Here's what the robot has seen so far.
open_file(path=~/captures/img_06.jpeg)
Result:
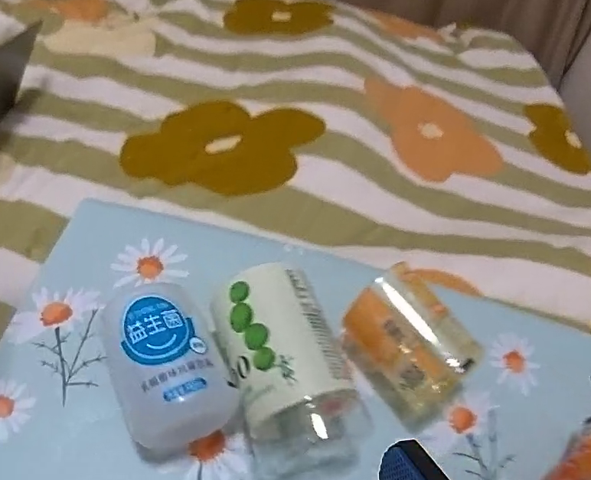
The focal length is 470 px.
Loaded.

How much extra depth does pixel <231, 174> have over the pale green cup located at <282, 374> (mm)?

432

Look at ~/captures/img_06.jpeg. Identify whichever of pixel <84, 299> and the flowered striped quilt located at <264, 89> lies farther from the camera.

flowered striped quilt located at <264, 89>

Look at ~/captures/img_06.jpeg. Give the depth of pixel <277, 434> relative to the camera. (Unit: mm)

229

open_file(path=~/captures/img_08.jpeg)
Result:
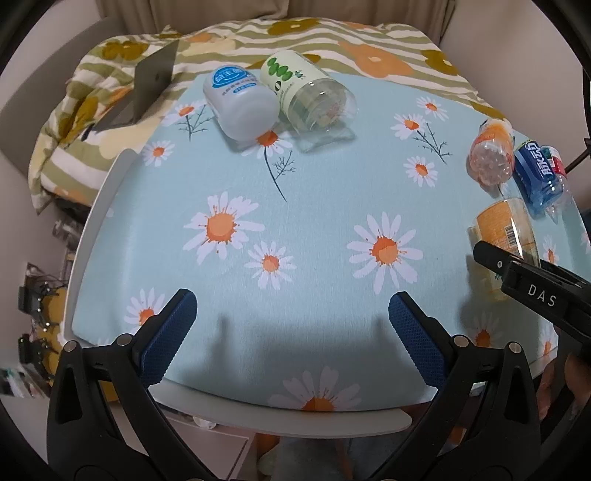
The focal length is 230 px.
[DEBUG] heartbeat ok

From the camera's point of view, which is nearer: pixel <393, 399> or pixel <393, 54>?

pixel <393, 399>

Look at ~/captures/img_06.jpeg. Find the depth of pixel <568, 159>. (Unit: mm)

907

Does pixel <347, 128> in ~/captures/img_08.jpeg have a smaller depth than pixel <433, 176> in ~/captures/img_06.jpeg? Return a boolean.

True

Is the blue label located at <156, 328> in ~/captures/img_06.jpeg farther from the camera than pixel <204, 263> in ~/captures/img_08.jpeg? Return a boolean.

True

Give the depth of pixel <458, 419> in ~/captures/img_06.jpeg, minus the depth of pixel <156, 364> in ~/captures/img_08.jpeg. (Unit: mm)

231

